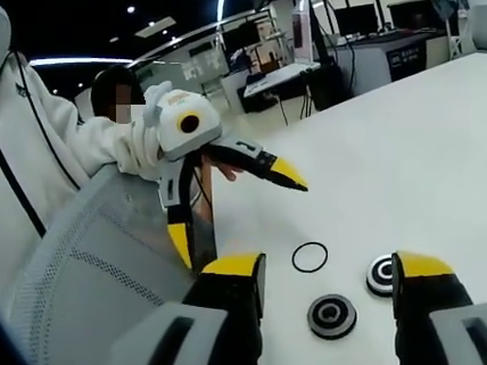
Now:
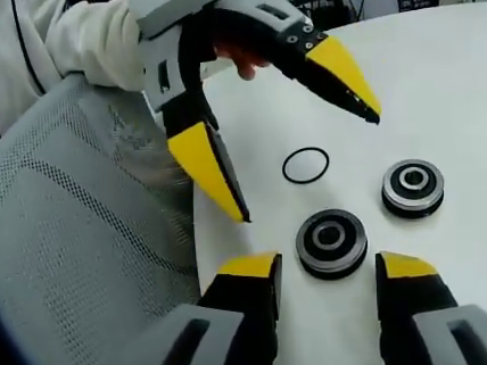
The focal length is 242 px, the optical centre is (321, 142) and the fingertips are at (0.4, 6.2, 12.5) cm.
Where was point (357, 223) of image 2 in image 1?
[349, 304]
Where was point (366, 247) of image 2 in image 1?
[356, 318]
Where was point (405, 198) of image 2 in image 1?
[383, 285]
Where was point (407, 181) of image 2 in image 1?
[384, 272]
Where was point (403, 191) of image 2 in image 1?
[381, 280]
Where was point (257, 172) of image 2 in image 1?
[272, 261]
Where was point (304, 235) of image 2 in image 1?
[312, 313]
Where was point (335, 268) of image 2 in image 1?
[336, 332]
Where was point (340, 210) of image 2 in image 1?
[337, 295]
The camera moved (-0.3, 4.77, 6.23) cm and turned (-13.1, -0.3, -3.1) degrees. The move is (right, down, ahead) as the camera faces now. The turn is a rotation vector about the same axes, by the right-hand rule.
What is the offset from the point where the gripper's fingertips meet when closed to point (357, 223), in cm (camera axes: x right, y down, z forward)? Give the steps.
Match in image 1: (349, 304)
Lens distortion: too large to triangulate
Estimated depth ≈ 13.5 cm
Right of the camera ≈ 2.1 cm
Down from the camera ≈ 4.8 cm
From the fingertips = (right, down, depth) − fingertips = (2.1, 4.8, 13.5) − (0.4, 6.2, 12.5) = (1.7, -1.4, 1.0) cm
Between the fingers? maybe
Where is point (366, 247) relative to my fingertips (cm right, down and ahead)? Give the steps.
Match in image 1: (356, 318)
Lens distortion: too large to triangulate
Estimated depth ≈ 13.2 cm
Right of the camera ≈ 2.7 cm
Down from the camera ≈ 6.2 cm
From the fingertips = (right, down, depth) − fingertips = (2.7, 6.2, 13.2) − (0.4, 6.2, 12.5) = (2.3, 0.0, 0.7) cm
Between the fingers? maybe
